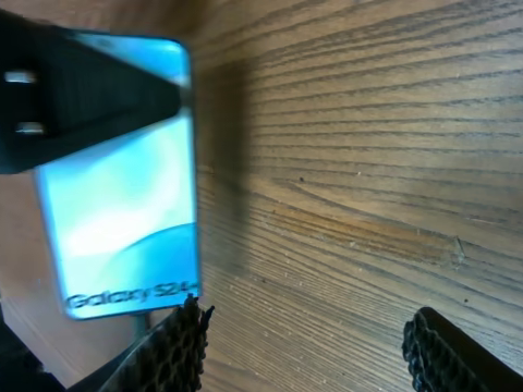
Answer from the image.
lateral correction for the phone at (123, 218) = Left.
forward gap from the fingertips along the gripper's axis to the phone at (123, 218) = 10.0 centimetres.
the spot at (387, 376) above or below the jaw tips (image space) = Below.
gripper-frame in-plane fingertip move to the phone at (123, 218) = Left by 10.7 centimetres and down by 2.2 centimetres.
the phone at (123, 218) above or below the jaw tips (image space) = Above.
